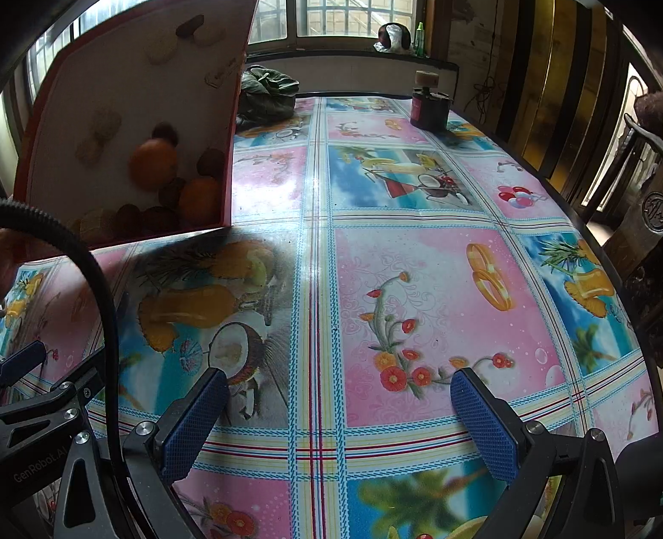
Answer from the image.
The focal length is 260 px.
Which is further into the scene, pixel (x=331, y=202) or pixel (x=321, y=272)? Use a full sentence.
Out of pixel (x=331, y=202) and pixel (x=321, y=272), the one further from the camera is pixel (x=331, y=202).
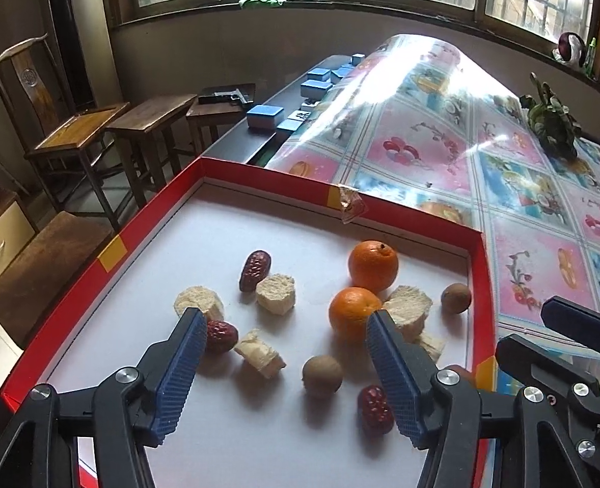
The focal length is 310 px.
Which is further into the scene, pixel (x=31, y=192) or pixel (x=316, y=71)? Use a full sentence.
Out of pixel (x=31, y=192) and pixel (x=316, y=71), the one further from the camera is pixel (x=31, y=192).
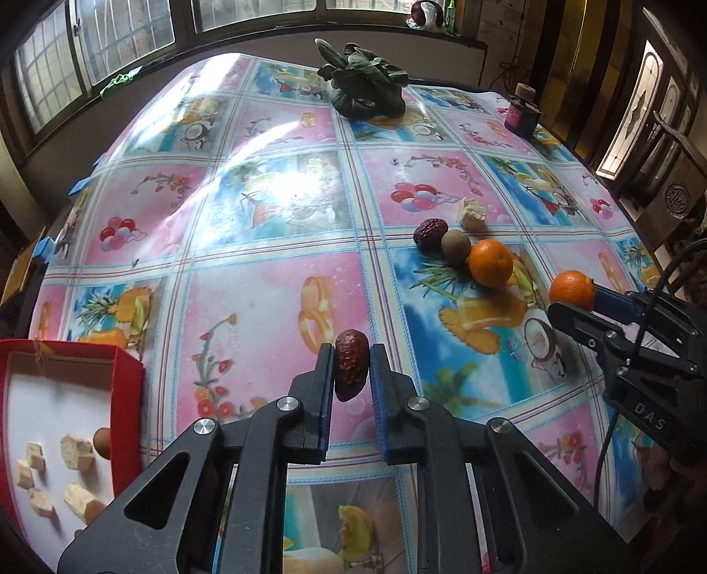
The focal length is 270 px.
Which is further into the scene, pixel (x=346, y=432) or pixel (x=304, y=217)? Use a full sentence.
Out of pixel (x=346, y=432) and pixel (x=304, y=217), the one further from the camera is pixel (x=304, y=217).
